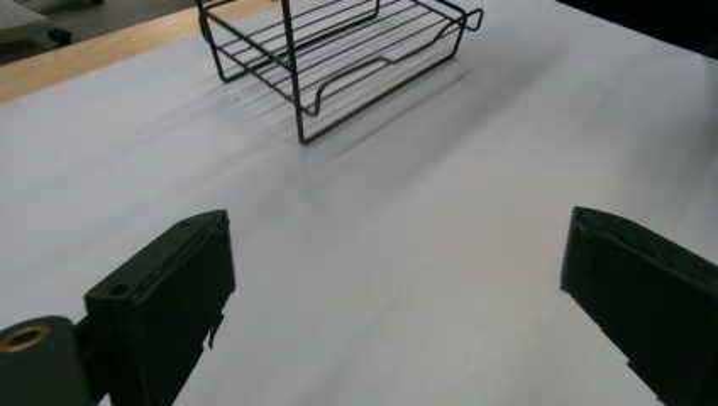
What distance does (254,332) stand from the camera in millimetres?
192

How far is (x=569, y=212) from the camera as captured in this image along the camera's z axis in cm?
25.3

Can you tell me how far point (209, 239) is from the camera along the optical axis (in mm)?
80

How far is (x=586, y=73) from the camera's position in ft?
1.186

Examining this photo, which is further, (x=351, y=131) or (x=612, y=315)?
(x=351, y=131)

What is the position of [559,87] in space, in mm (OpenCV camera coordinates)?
(189, -110, 344)

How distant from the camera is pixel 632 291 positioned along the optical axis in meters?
0.073

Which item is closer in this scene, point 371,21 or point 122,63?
point 122,63

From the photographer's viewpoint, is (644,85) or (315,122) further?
(644,85)

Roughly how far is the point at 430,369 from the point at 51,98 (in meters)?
0.350

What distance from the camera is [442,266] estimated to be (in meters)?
0.222

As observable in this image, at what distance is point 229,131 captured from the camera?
0.932 feet

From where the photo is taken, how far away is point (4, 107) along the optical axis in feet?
0.937

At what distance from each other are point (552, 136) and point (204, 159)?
0.274 meters

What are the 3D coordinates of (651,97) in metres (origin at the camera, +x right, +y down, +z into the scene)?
(0.274, -0.100, 0.342)

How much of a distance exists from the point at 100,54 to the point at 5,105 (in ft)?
0.361

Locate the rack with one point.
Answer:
(292, 87)

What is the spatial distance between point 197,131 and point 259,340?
0.173 metres
